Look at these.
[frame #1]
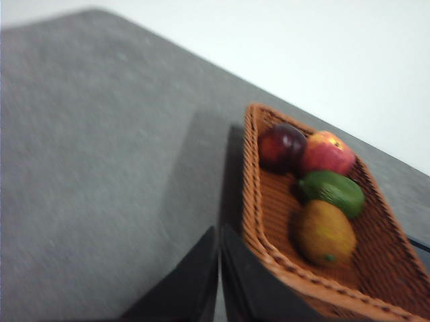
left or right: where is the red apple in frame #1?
Right
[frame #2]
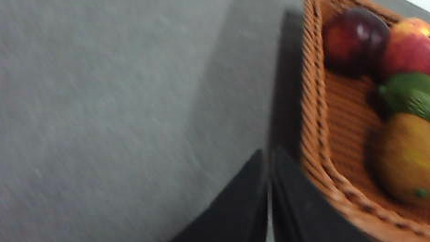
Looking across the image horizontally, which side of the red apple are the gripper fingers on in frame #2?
Left
